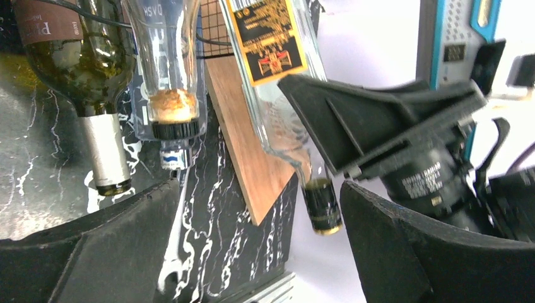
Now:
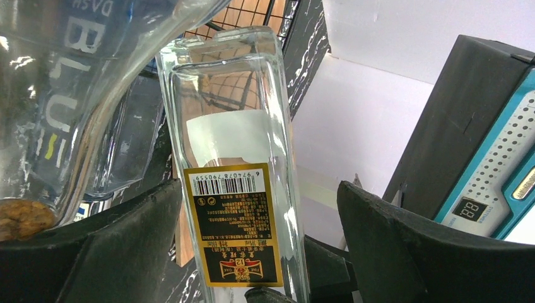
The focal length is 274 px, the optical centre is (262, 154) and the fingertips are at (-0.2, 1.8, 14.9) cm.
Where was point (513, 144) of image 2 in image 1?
out of view
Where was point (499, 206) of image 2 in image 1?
[474, 38]
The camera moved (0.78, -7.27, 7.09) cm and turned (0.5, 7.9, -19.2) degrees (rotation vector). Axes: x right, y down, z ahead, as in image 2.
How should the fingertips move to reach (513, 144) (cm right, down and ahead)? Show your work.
In image 1: out of view, so can't triangulate
Estimated depth ≈ 16.8 cm
Right of the camera ≈ 15.6 cm
Down from the camera ≈ -0.6 cm
From the fingertips = (right, down, depth) − fingertips = (15.6, -0.6, 16.8) − (-0.2, 1.8, 14.9) = (15.8, -2.4, 1.9) cm
If I closed now, would that point be between the fingertips? no
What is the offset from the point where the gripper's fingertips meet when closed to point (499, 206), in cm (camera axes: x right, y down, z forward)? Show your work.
In image 1: (474, 38)
Lens distortion: small
Corrected for the turn = (474, 38) rotated by (-0.5, -7.9, 19.2) degrees = (442, 114)
Parallax in y = 114 − 206 = -92 px
Pixels from centre = 114 − 154 = -40 px
Depth = (focal length × move down − pixels from centre × move ahead) ÷ parallax = (274 × (-7.27) − (-40) × 7.09) ÷ (-92) = (-1991.98 − (-283.6)) ÷ (-92) = -1708.38 ÷ (-92) = 18.6 cm
Right of the camera ≈ 16.4 cm
Down from the camera ≈ 3.6 cm
From the fingertips = (right, down, depth) − fingertips = (16.4, 3.6, 18.6) − (-0.2, 1.8, 14.9) = (16.6, 1.8, 3.7) cm
If I closed now, would that point be between the fingertips? no
